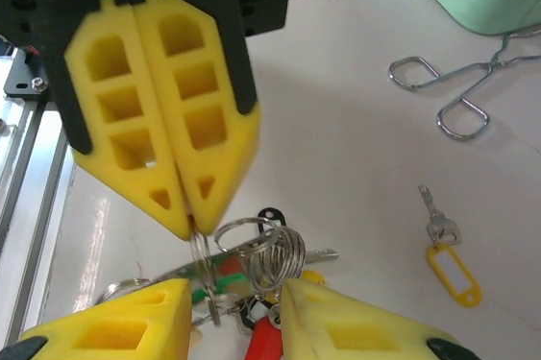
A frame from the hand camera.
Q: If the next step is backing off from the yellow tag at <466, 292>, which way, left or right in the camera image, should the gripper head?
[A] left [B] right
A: [A]
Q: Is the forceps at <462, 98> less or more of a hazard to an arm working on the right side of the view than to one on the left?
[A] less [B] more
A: [B]
